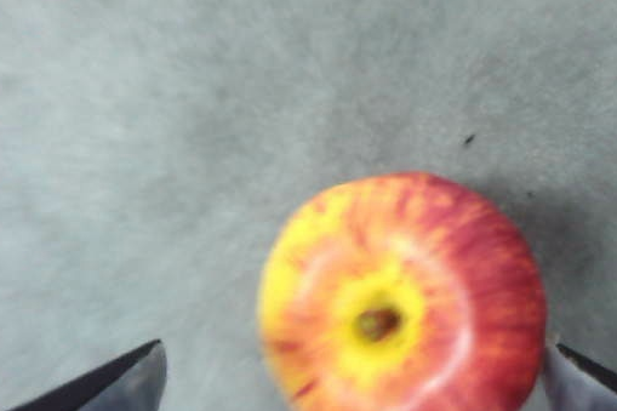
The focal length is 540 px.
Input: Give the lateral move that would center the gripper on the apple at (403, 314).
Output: Right 1 cm
